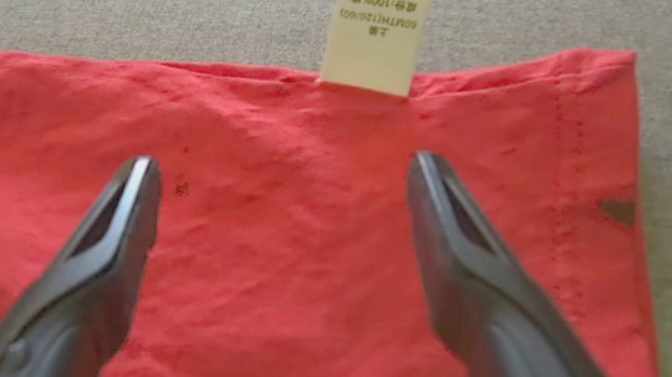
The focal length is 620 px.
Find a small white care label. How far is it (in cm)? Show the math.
Location: (376, 34)
Edge pixels: (330, 24), (420, 42)
Span in pixels = √((420 − 330)² + (42 − 24)²) = 92 px
Physical span ≈ 2.6 cm
Depth = focal length × physical span ÷ span in pixels = 620 × 2.6 ÷ 92 = 17.5 cm
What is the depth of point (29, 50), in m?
0.225
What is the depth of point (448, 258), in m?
0.084
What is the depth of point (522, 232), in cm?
14.4
